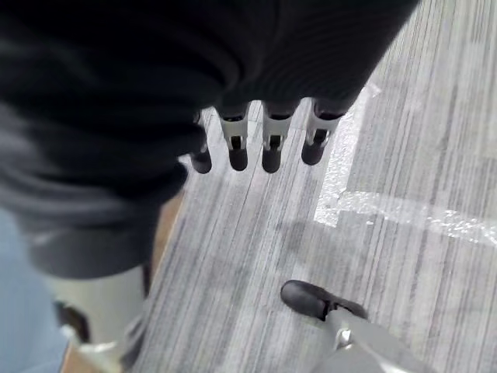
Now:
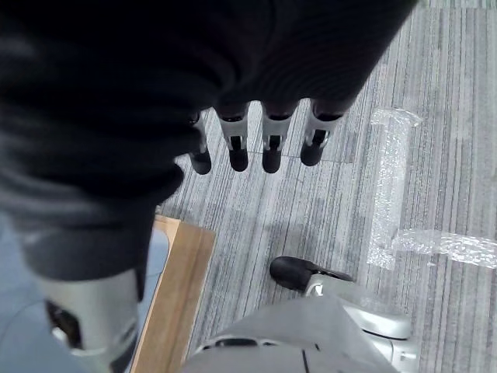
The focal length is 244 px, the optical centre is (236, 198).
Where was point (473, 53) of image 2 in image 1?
[437, 27]
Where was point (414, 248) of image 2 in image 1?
[355, 208]
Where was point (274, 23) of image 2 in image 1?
on the gripper
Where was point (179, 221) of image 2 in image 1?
hidden
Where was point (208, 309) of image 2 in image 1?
[173, 256]
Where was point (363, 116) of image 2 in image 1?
hidden
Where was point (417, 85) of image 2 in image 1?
hidden
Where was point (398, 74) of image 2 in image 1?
hidden
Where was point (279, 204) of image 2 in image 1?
hidden
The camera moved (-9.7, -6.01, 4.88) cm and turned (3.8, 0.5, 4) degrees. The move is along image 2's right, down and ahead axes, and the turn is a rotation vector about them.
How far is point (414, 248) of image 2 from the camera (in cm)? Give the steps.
In image 1: (355, 208)
Lens distortion: small
Without the rotation = (355, 208) rotated by (-3.8, -0.5, -4) degrees = (354, 216)
Shift in x = 354 - 414 = -60 px
Pixels from centre = 354 - 236 = 118 px
Depth = (focal length × move right - pixels from centre × move ahead) / shift = (244 × (-9.7) - 118 × 4.88) / (-60) = (-2366.8 - 575.84) / (-60) = -2942.64 / (-60) = 49.0 cm
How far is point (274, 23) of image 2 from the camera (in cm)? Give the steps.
In image 1: it moves with the camera, so can't triangulate
Estimated depth ≈ 5.7 cm
